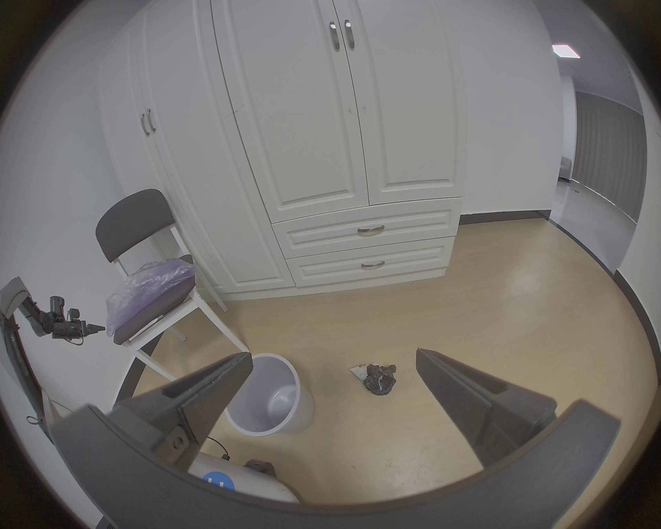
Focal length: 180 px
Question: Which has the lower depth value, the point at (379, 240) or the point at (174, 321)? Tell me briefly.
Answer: The point at (174, 321) sits closer.

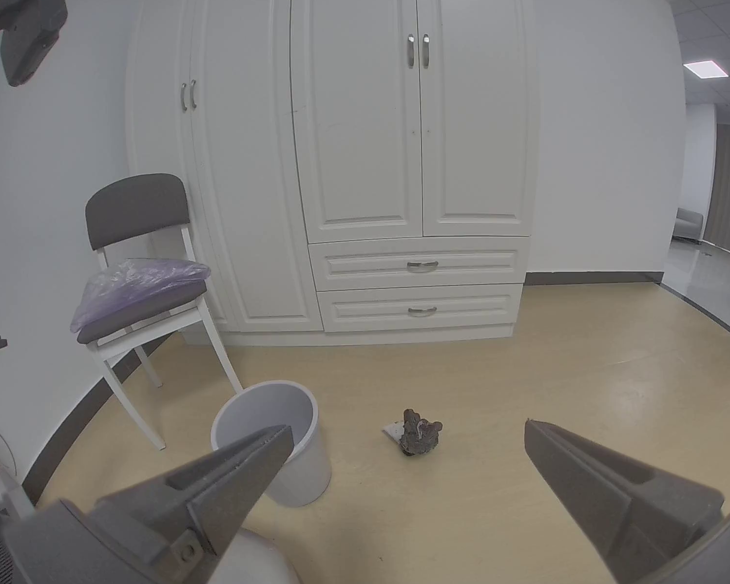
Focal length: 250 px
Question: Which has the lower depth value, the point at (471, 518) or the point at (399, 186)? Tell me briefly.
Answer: The point at (471, 518) sits closer.

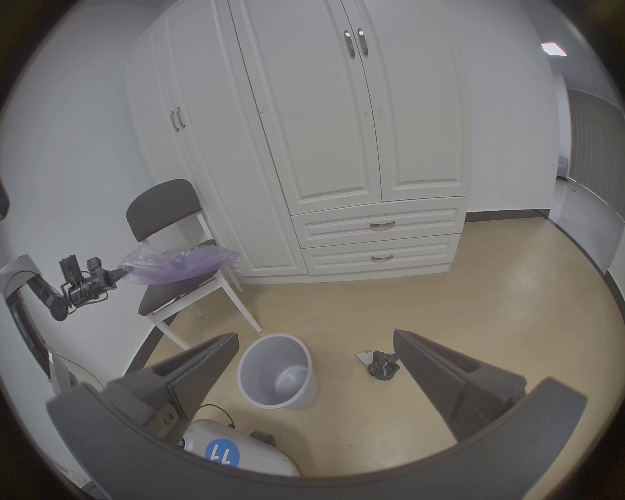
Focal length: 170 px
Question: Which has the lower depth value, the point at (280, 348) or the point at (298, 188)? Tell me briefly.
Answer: The point at (280, 348) sits closer.

